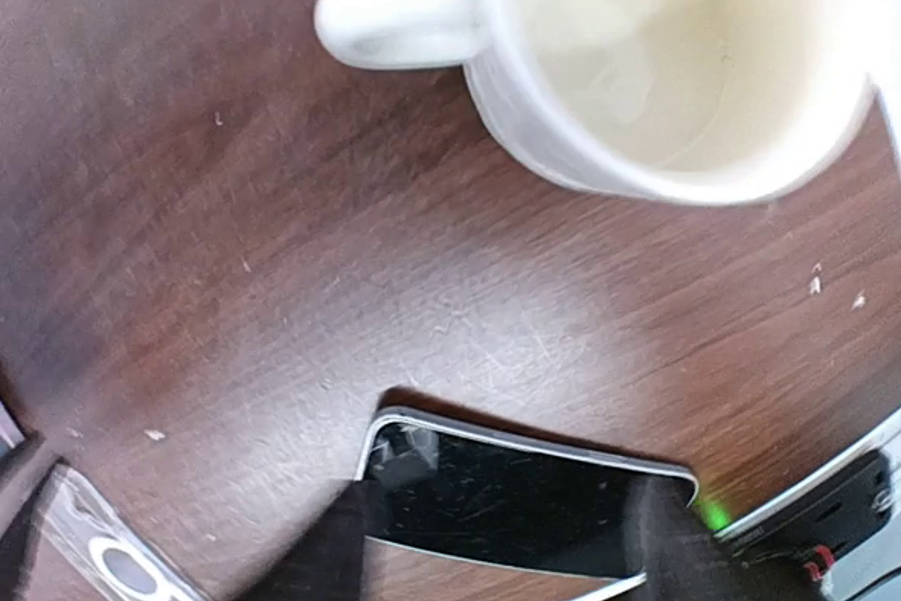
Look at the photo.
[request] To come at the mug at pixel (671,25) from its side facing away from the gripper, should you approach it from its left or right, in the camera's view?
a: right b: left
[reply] a
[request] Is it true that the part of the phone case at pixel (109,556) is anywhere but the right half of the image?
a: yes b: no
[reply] a
